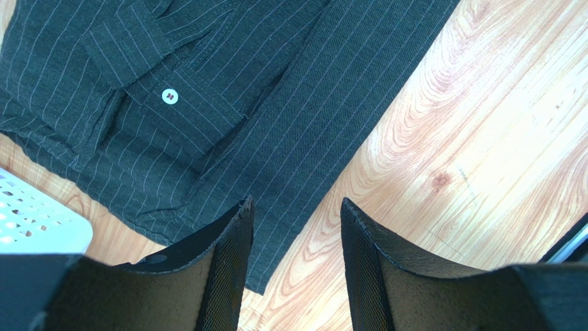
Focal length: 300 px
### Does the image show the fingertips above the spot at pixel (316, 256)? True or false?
true

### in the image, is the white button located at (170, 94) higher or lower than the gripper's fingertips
higher

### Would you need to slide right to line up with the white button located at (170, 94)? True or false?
false

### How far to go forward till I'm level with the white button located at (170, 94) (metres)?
approx. 0.104 metres

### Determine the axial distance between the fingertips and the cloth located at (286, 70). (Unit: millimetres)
approx. 116 millimetres

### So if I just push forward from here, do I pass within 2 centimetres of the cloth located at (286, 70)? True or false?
true

